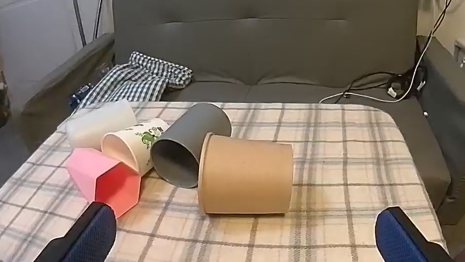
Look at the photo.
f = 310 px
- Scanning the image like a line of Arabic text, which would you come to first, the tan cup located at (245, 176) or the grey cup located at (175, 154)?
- the tan cup
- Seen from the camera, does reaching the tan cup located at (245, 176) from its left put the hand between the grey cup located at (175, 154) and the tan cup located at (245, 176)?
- yes
